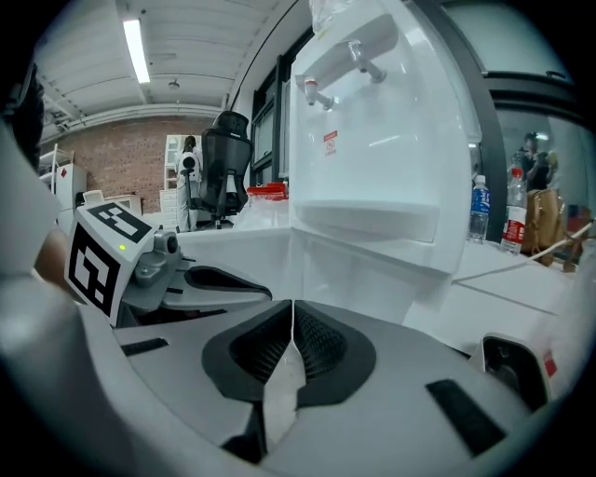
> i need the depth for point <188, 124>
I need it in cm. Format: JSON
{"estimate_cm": 206.3}
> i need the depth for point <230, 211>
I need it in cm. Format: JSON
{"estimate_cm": 117.0}
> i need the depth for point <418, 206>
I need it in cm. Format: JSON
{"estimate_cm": 10.2}
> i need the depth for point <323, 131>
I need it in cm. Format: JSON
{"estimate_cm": 22.7}
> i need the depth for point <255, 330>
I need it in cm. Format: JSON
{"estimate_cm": 6.5}
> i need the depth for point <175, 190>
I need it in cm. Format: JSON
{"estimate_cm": 197.2}
